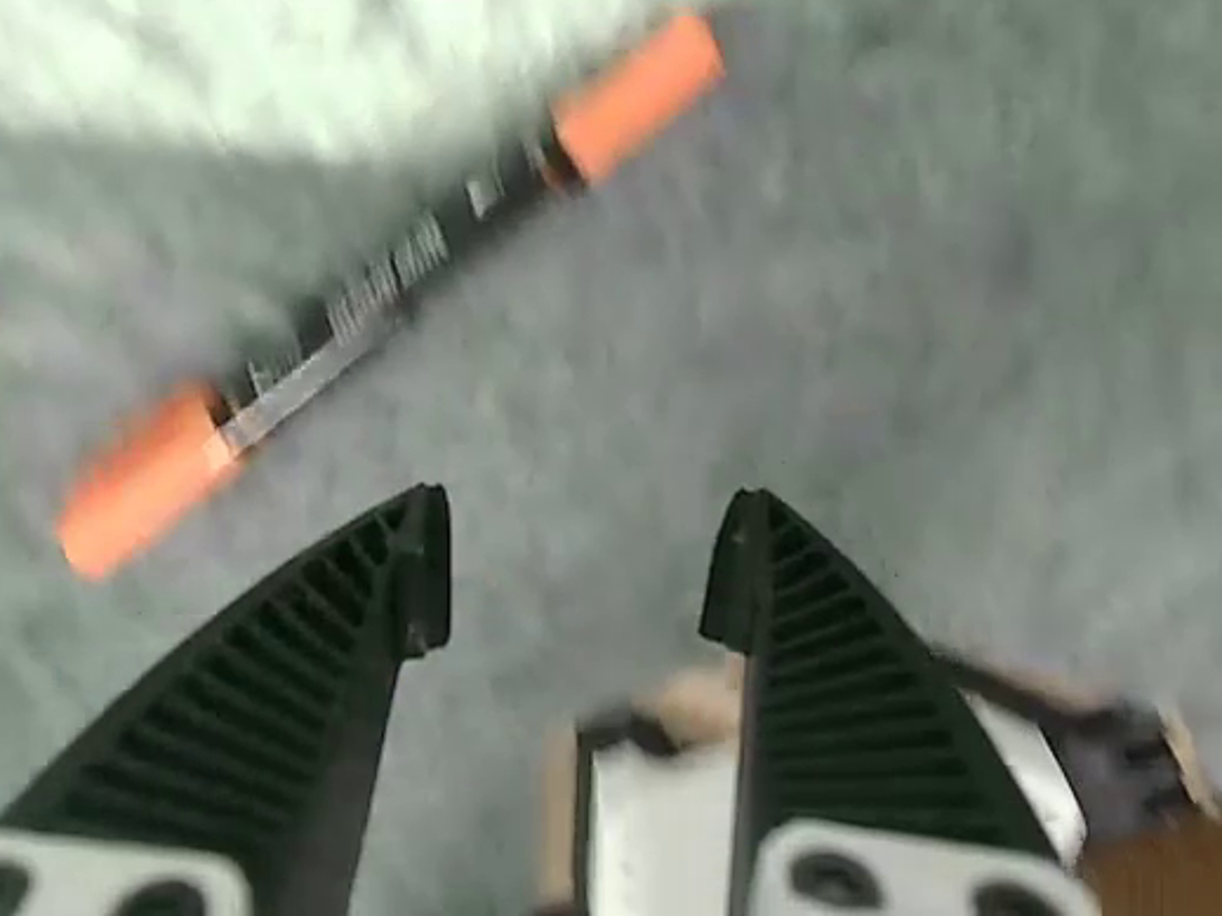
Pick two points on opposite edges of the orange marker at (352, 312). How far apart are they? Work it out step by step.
Real size ~ 13.9 cm
Edge pixels: (61, 545), (710, 26)
Size in pixels = sqrt((710 - 61)**2 + (545 - 26)**2) = 831 px
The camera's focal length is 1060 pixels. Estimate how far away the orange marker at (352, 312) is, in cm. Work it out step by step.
Depth = focal length * real size / size in pixels = 1060 * 13.9 / 831 = 17.7 cm
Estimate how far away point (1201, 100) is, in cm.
16.9
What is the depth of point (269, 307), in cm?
18.3
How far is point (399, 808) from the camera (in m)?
0.241
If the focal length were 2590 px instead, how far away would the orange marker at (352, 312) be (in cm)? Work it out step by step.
Depth = focal length * real size / size in pixels = 2590 * 13.9 / 831 = 43.3 cm
